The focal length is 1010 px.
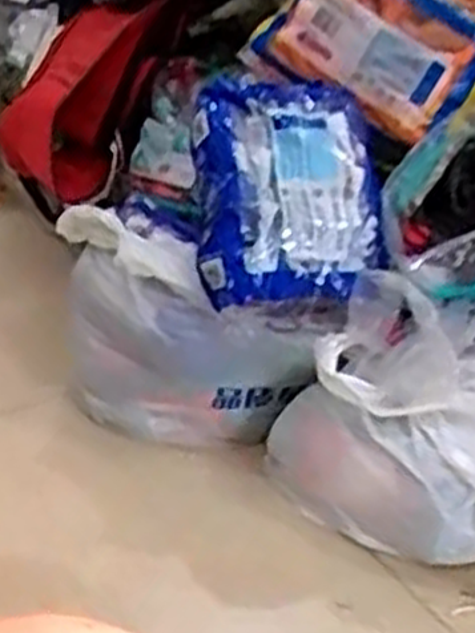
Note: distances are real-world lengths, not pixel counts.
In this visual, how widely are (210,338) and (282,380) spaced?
97mm

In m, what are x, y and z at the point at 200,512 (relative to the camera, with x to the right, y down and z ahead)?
(-0.040, 0.211, 1.075)

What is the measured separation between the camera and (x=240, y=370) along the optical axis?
1049 millimetres

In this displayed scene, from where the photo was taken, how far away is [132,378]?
3.679 ft

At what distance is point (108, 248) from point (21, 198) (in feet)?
1.956

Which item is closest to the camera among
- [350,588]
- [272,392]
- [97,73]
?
[350,588]

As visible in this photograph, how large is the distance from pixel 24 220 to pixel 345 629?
955 mm

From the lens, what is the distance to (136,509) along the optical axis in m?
1.064

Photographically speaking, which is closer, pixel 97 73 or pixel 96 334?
pixel 96 334

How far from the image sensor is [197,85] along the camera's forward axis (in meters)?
1.228

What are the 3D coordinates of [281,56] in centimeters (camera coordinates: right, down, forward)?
(4.4, -27.0, 110.3)

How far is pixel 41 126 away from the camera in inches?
53.28

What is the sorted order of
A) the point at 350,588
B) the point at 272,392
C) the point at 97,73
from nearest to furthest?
the point at 350,588, the point at 272,392, the point at 97,73

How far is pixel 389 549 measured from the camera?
0.991 m

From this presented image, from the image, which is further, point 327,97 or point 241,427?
point 241,427

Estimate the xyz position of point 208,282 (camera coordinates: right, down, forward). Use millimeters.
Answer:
(-29, -33, 1012)

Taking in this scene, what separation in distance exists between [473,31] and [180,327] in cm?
39.2

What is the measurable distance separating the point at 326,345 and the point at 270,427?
0.139 metres

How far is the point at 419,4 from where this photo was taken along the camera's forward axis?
1.018m

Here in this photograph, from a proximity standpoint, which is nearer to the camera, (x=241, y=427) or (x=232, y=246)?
(x=232, y=246)

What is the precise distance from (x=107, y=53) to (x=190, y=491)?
0.573 m

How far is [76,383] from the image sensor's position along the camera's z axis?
1.216 meters

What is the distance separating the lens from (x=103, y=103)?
130.6 cm
